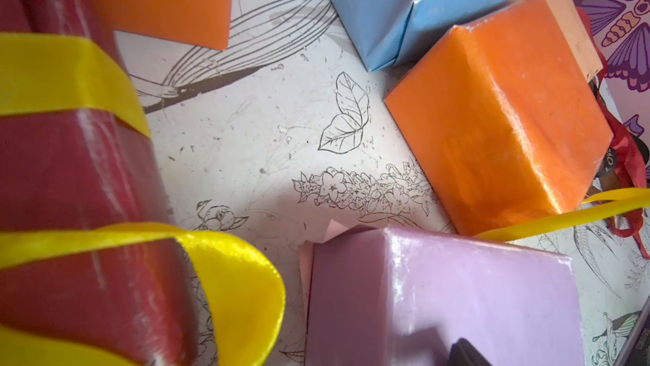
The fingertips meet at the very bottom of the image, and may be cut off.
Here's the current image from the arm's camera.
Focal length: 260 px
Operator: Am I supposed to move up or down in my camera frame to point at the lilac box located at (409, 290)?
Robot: up
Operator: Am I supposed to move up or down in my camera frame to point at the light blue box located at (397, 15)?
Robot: up
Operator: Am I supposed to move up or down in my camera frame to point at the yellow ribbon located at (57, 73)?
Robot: up
